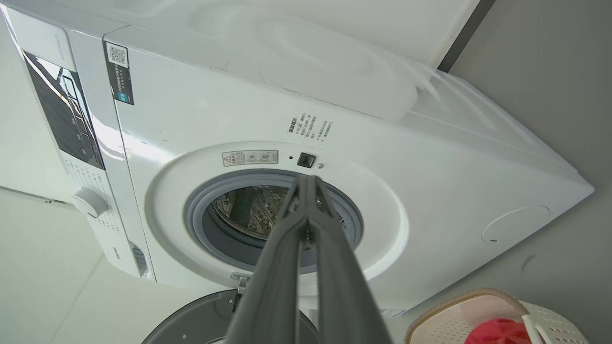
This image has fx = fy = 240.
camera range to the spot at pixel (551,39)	48.9 centimeters
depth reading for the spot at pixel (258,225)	68.6 centimeters
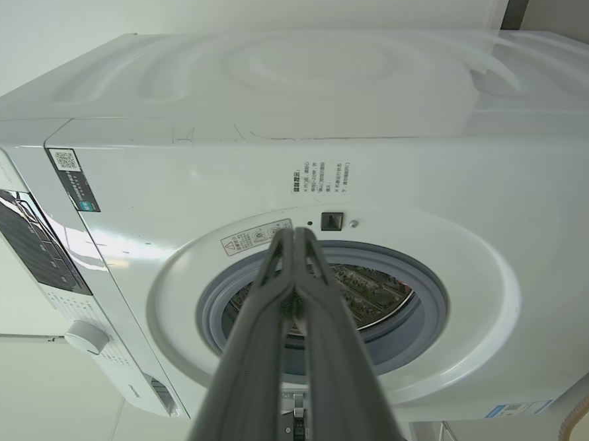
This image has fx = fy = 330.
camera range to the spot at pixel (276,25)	71.0 centimeters
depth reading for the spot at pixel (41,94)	34.2 centimeters
